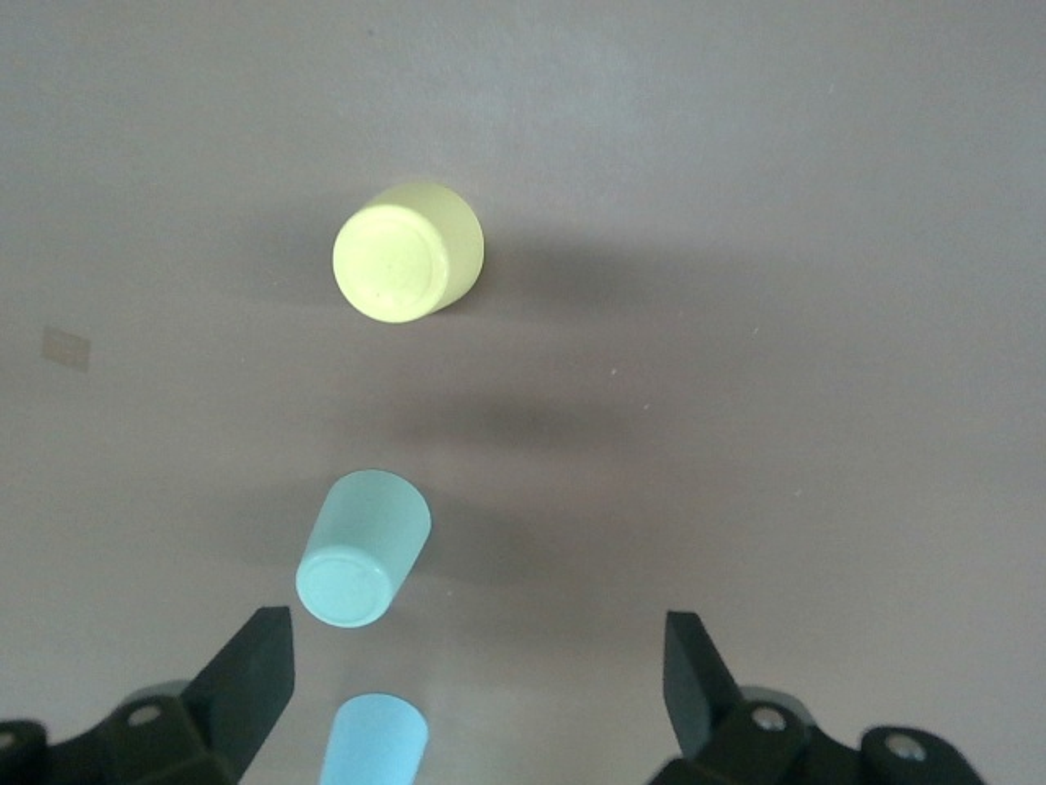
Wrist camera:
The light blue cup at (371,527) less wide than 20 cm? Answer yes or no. Yes
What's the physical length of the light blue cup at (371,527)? 100 mm
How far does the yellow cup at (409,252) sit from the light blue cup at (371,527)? 175 mm
